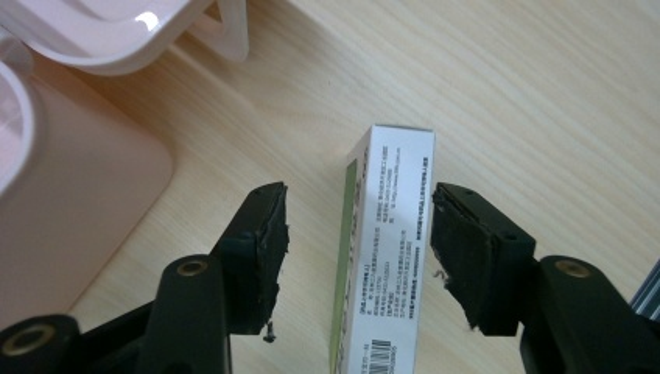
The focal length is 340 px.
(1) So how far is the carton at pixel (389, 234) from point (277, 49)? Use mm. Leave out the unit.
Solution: 164
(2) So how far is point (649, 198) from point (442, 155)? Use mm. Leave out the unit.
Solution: 159
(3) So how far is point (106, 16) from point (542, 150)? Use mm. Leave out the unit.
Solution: 273
